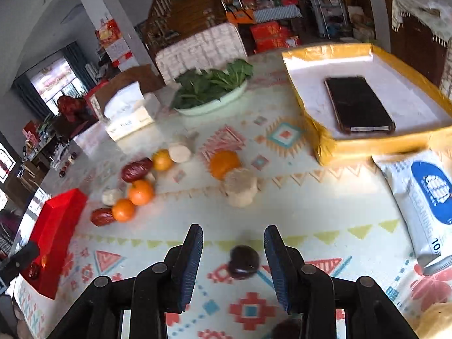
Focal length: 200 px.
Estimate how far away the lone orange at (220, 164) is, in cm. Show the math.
Physical size ≈ 3.7 cm
Edges: (209, 173), (236, 153)
Apparent size = √((236 - 209)² + (173 - 153)²) = 34 px
Depth = focal length · physical size / apparent size = 200 · 3.7 / 34 = 21.8 cm
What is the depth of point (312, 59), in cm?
36.0
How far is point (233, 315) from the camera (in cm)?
13.7
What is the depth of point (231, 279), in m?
0.160
